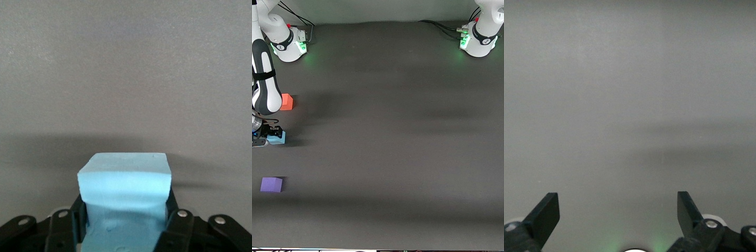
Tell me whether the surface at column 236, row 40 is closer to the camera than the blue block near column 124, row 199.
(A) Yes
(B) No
(B) No
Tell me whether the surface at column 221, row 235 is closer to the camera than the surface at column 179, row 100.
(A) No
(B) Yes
(B) Yes
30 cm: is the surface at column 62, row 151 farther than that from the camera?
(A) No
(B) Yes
(A) No
